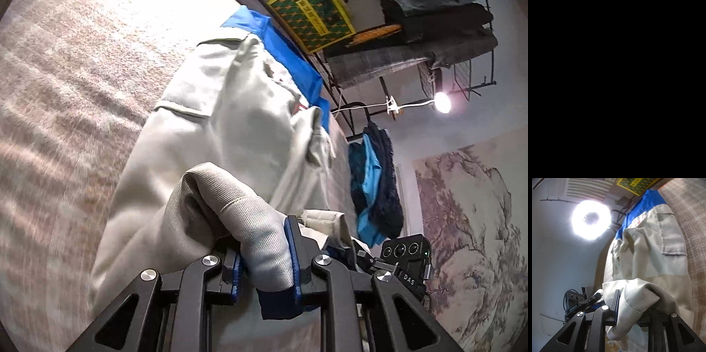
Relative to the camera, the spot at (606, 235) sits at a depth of 2008 millimeters.
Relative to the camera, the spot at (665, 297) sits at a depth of 75 millimeters.
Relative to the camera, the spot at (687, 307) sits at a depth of 76 millimeters.
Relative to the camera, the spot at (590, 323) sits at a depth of 66 millimeters.
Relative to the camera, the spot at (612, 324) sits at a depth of 70 millimeters.
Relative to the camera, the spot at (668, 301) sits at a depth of 74 millimeters.
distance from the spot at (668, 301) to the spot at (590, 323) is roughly 87 millimeters
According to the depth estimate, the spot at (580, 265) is 2242 millimeters from the camera.
